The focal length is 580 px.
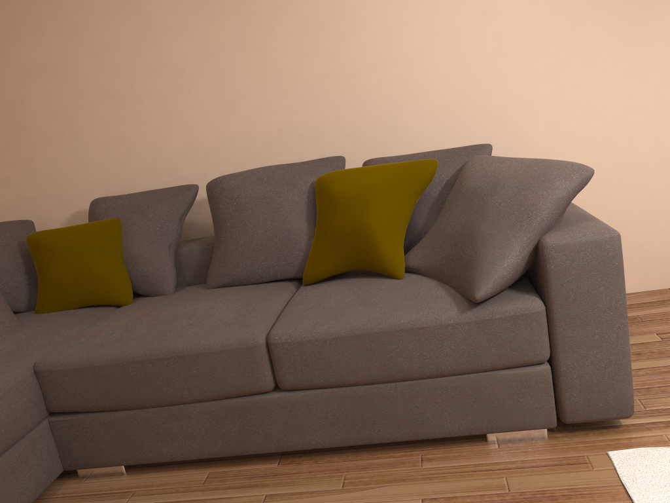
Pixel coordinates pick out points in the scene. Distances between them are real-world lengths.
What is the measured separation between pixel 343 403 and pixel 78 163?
2.48m

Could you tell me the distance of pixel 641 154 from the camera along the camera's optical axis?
3201 mm

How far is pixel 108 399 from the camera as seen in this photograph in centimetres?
233

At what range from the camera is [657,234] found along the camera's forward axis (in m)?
3.29

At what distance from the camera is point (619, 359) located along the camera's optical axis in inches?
79.5

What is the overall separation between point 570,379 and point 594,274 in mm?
391

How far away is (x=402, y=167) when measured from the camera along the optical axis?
8.47 feet

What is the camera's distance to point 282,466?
7.52 ft

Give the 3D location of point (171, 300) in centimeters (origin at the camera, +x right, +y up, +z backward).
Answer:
(-80, -24, -285)

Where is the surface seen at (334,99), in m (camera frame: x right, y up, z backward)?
(-0.01, 0.88, -3.36)

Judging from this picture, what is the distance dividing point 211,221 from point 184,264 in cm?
49

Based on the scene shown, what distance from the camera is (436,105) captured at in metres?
3.29

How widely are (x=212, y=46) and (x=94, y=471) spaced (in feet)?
7.68

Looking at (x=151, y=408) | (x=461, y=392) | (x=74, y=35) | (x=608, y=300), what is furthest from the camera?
(x=74, y=35)

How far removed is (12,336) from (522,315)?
2.26 metres

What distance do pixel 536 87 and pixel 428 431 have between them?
2022 millimetres

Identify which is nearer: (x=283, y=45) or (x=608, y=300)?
(x=608, y=300)

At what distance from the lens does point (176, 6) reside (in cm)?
336

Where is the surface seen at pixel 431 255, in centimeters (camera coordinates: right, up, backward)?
(40, -1, -239)

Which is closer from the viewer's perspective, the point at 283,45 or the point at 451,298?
the point at 451,298

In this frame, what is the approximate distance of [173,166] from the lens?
3.59 meters

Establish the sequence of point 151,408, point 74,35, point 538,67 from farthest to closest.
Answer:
point 74,35 → point 538,67 → point 151,408

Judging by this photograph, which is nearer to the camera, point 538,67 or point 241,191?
point 241,191
